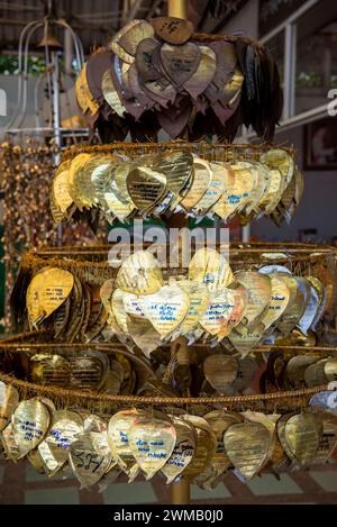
(1) Let me know the length of the hanging ornament cluster at pixel (179, 182). I need it in meters. No need to be exact. Tell me briefly.
Solution: 0.5 metres.
(2) The braided gold rope at pixel (174, 145) length, in meters? No need to be exact. Tell me briefly.
Solution: Roughly 0.4 metres at its longest.
